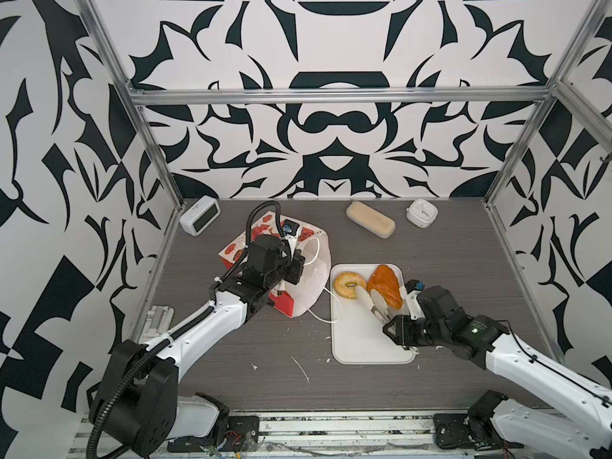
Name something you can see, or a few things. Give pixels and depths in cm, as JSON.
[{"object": "small white lidded container", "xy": [420, 212], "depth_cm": 115.3}, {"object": "beige oblong sponge block", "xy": [370, 219], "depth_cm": 112.7}, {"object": "white digital alarm clock", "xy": [205, 212], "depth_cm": 110.0}]
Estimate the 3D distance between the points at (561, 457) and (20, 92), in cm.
113.4
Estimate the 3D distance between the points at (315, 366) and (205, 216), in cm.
59.7
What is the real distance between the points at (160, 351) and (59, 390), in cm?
41.2
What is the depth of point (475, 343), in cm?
56.4
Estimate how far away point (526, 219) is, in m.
1.08
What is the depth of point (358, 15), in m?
0.81
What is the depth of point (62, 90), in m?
0.72
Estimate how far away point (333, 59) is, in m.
0.89
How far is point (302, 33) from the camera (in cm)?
83.7
